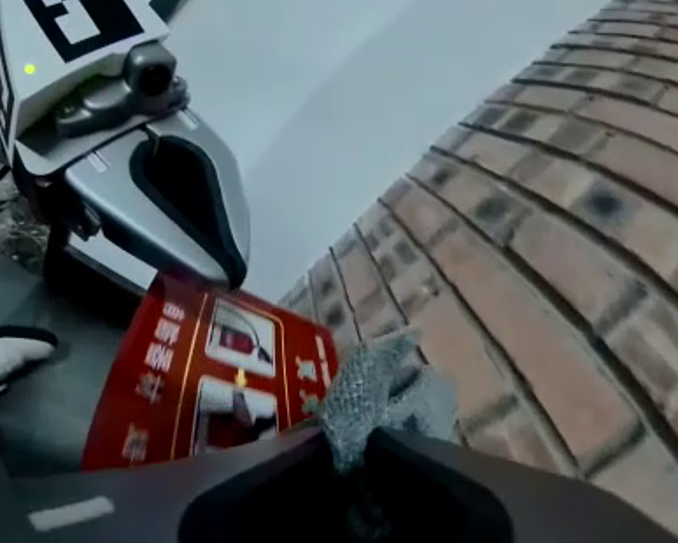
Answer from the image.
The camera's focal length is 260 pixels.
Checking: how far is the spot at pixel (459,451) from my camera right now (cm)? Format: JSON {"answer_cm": 6.8}
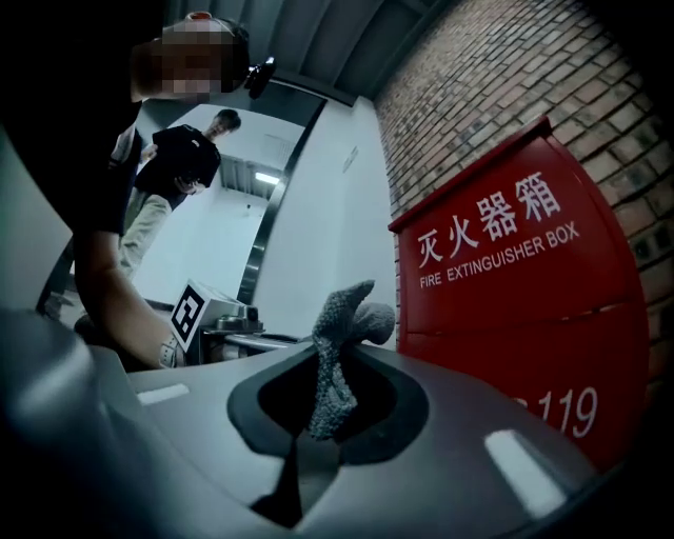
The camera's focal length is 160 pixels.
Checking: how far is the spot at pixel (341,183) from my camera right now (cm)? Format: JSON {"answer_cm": 86.1}
